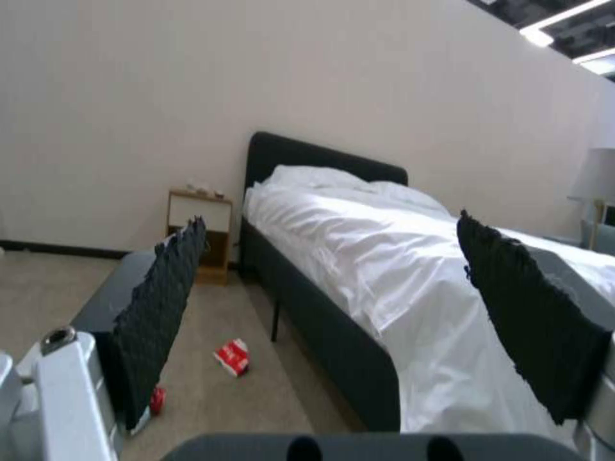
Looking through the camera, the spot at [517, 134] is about 134.1 inches away.
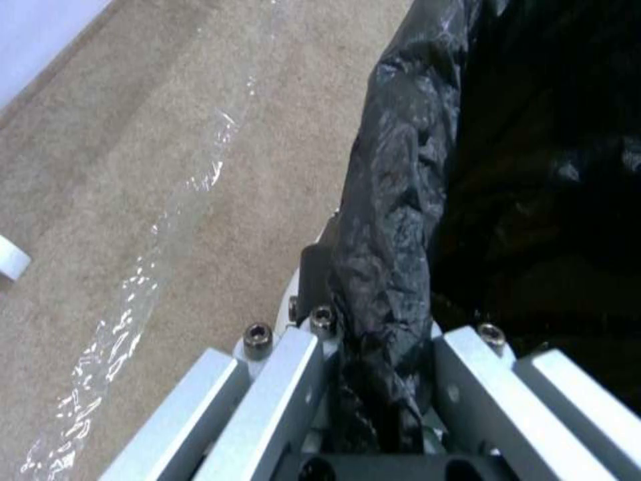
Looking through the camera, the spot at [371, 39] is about 25.5 inches away.
